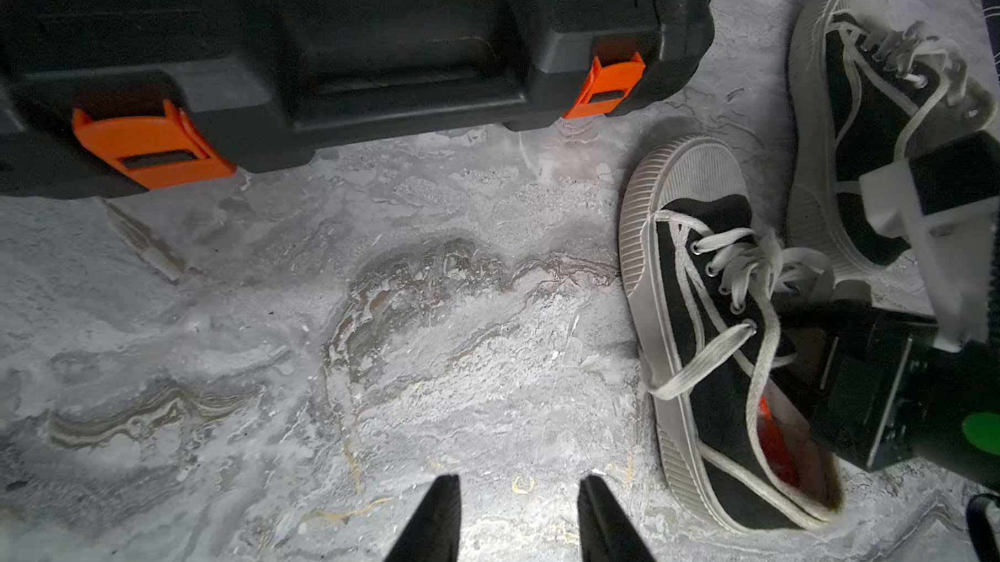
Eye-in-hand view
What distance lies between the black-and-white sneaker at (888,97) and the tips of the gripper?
35.5 centimetres.
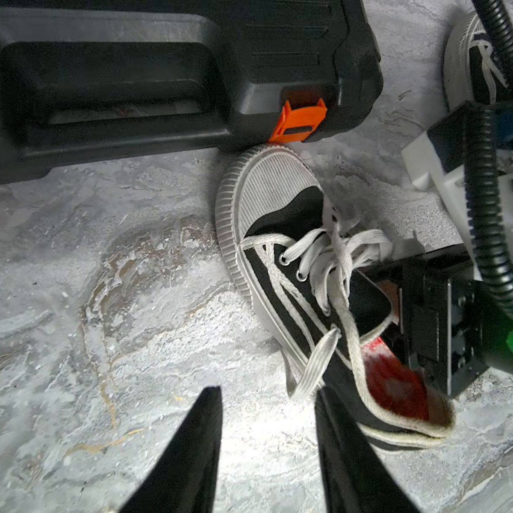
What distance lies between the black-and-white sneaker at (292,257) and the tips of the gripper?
11.1 centimetres.
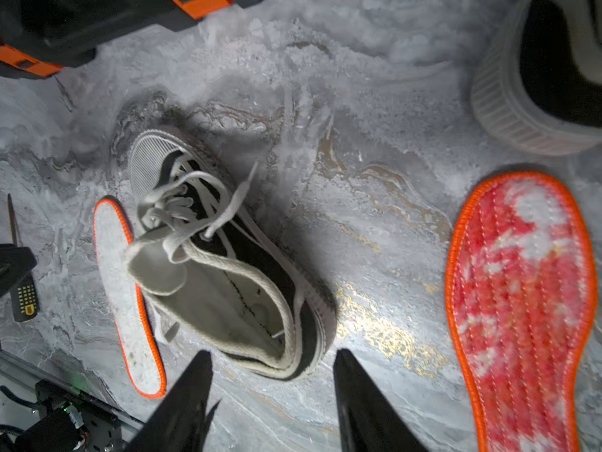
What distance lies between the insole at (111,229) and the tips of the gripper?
30.0 centimetres.
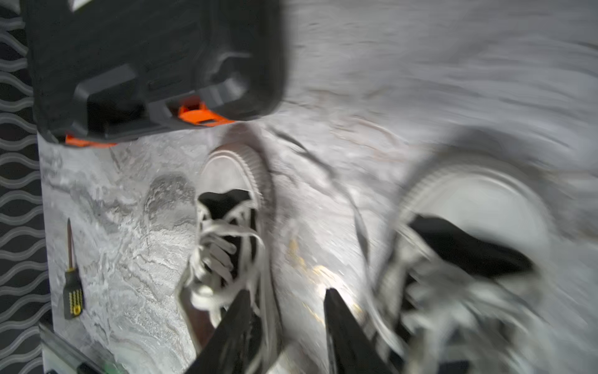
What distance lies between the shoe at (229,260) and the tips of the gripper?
11.2 centimetres.
